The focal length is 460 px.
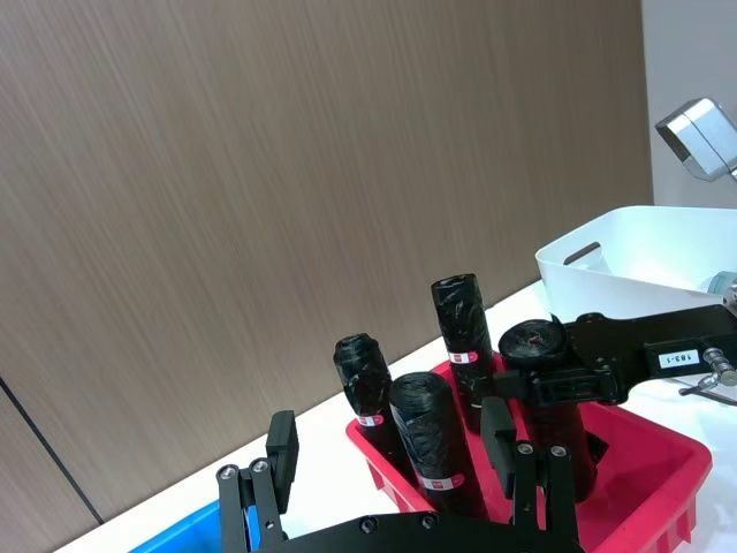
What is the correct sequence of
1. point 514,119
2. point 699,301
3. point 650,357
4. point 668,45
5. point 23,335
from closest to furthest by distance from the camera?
1. point 650,357
2. point 699,301
3. point 23,335
4. point 514,119
5. point 668,45

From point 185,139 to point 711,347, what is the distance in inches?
19.38

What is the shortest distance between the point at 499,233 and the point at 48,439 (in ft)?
2.077

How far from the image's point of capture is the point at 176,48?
46.5 centimetres

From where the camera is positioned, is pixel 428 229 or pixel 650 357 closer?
pixel 650 357

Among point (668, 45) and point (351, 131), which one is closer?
point (351, 131)

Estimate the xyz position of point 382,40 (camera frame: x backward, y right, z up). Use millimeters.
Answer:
(-561, 15, 285)

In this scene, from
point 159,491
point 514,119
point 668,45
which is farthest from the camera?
point 668,45

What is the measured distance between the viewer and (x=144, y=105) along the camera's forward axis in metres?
0.463

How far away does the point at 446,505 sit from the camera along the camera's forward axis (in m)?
0.323

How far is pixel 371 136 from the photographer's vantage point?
1.898 ft

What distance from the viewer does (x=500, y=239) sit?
705mm

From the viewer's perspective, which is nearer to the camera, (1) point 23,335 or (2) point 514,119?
(1) point 23,335

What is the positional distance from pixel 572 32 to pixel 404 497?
69.5 centimetres

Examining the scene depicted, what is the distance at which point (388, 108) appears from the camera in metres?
0.582

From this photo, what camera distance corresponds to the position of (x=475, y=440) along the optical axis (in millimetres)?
466

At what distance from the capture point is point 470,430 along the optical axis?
1.557 feet

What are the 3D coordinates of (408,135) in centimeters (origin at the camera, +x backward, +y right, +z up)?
(-60.0, 4.9, 17.8)

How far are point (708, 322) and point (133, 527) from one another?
58.6 cm

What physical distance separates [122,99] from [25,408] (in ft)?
1.091

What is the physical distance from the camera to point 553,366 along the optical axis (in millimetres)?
302

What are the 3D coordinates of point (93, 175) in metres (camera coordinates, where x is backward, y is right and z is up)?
(-0.455, -0.280, 0.095)

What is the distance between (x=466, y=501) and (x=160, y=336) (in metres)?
0.371
